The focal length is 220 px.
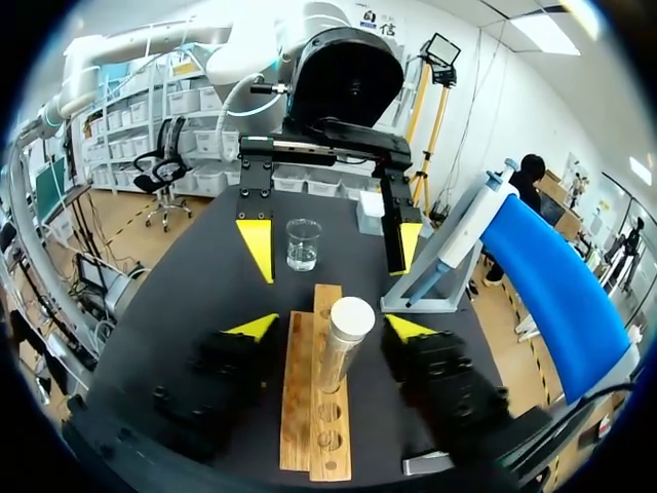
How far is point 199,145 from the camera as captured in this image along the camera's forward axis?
1632mm

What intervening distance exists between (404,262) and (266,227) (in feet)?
0.303

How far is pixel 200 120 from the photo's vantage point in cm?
180.7

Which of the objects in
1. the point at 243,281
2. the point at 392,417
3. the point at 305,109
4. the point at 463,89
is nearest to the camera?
the point at 305,109

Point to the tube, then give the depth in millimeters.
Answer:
(344, 340), 100 millimeters

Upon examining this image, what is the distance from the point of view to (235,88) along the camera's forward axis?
0.624 ft

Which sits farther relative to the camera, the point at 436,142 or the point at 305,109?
the point at 436,142

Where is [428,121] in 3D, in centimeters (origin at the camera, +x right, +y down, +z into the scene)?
(101.6, -125.6, 188.7)

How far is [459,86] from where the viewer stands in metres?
1.614

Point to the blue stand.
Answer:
[559,289]

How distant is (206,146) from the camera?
1.637 meters

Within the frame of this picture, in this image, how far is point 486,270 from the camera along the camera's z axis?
1.818m

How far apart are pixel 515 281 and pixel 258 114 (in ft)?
1.257

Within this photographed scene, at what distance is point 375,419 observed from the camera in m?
0.206

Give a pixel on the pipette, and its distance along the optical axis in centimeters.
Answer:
(462, 236), 21.0 centimeters

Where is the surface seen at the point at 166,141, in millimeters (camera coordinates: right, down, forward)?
(-1505, -898, 1378)

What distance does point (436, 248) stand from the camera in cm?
28.4

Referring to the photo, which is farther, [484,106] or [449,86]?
[484,106]

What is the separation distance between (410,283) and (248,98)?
0.366 m

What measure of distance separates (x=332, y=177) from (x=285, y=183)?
47.5cm
